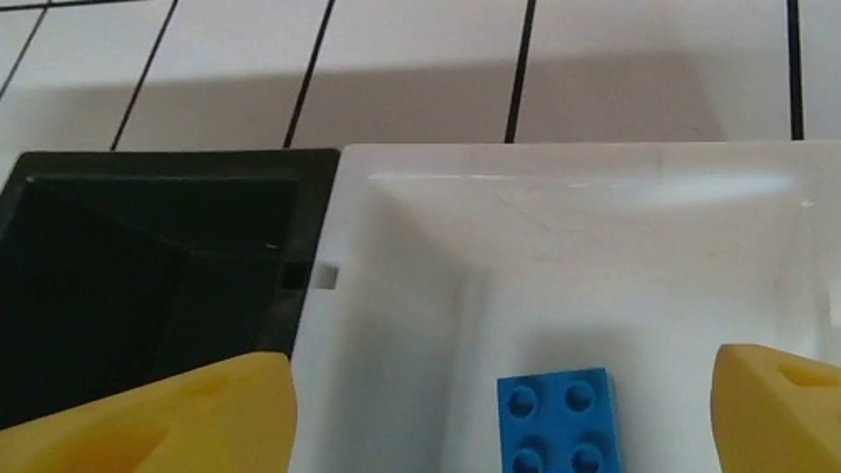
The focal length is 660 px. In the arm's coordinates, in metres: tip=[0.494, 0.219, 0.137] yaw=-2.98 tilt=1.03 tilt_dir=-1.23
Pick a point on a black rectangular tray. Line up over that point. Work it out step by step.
Black rectangular tray: at (117, 268)
Spot straight below the gripper: (608, 452)
Error right in the image ≈ -0.165 m
Error up in the image ≈ 0.064 m
Image right, in the arm's axes = (cos(yaw), sin(yaw)) = (cos(-2.98), sin(-2.98)) = (-0.987, -0.161)
Image up, in the arm's axes = (-sin(yaw), cos(yaw)) = (0.161, -0.987)
Move = error right × image right + error up × image up = -0.165 × (-0.987, -0.161) + 0.064 × (0.161, -0.987) = (0.173, -0.037) m
New position = tip + move = (0.494, 0.219) + (0.173, -0.037) = (0.667, 0.182) m
Distance to move = √(0.173² + (-0.037)²) = 0.177 m
Already lined up (within 0.02 m)? 0.177 ≥ 0.02, so no
